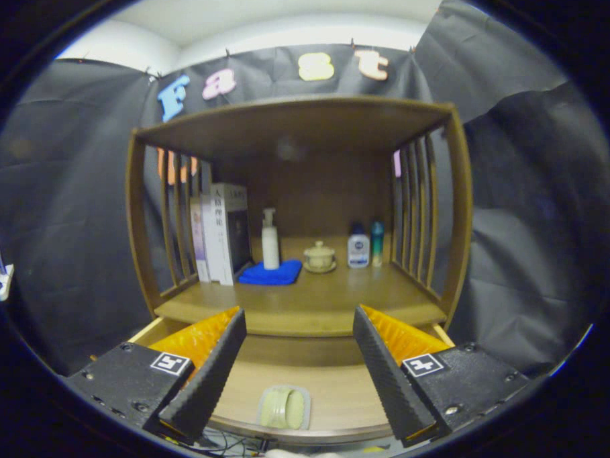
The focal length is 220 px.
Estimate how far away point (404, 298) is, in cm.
36.8
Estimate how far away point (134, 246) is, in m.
0.29
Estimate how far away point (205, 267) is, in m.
0.49
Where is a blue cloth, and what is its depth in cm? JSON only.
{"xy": [256, 275], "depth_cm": 49.6}
